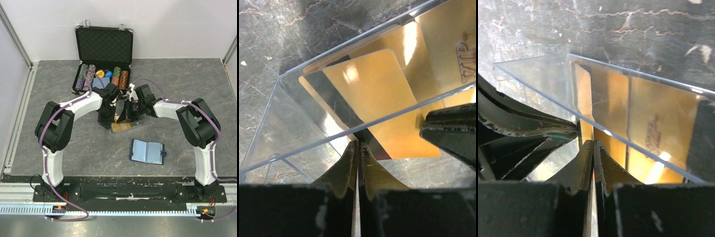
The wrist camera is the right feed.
Calculate the distance from the gold card located at (x=583, y=99) to pixel (x=586, y=57). Answer: Around 3.4 centimeters.
How far is pixel (x=566, y=42) from pixel (x=672, y=81)? Answer: Around 10.3 centimeters.
In this picture, how far from the camera is pixel (x=566, y=42)? Answer: Around 18.1 centimeters.
Is it the gold card located at (x=583, y=99) or pixel (x=701, y=47) that's closer to the camera? Answer: Pixel (x=701, y=47).
Give the 3D distance separating pixel (x=621, y=39) and pixel (x=628, y=135). Answer: Around 6.4 centimeters.
